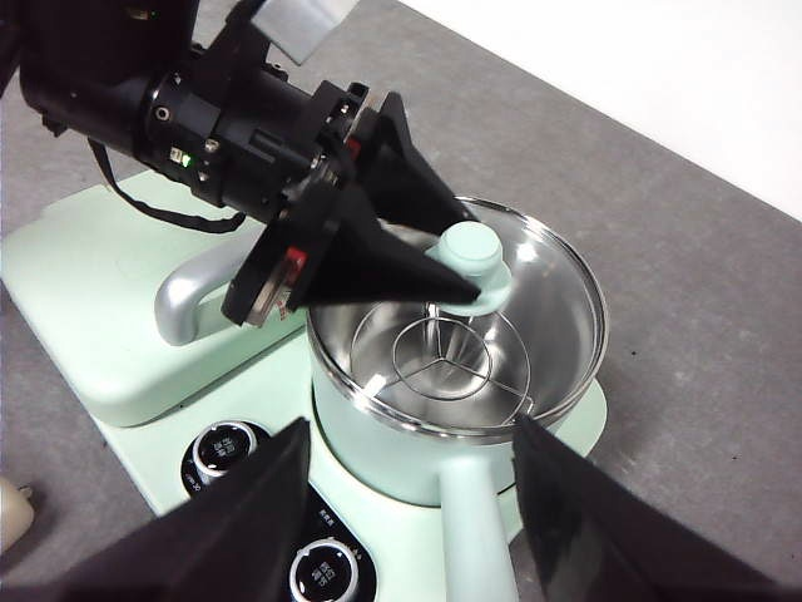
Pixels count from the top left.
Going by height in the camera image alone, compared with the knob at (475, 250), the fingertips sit lower.
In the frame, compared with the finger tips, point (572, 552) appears lower.
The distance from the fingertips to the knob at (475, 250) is 15.6 centimeters.
